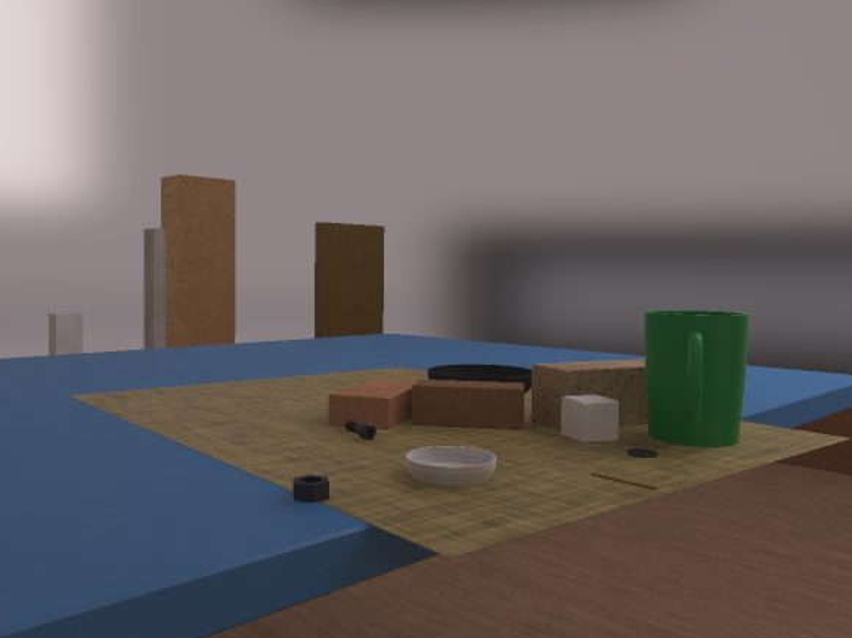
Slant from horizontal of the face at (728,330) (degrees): 89
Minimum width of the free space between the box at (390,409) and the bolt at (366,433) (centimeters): 2.1
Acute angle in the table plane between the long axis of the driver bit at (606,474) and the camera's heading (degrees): 45
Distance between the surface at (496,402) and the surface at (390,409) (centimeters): 8.8
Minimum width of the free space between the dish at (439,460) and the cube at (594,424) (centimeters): 11.9
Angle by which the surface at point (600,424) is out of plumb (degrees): 0
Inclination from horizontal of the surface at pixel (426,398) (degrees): 90
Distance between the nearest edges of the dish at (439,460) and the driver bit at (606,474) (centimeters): 6.2
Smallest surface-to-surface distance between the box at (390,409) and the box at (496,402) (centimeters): 0.5
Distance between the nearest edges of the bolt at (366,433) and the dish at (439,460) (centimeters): 9.1
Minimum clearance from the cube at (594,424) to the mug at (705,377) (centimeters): 2.9
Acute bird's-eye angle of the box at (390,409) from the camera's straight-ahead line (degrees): 17
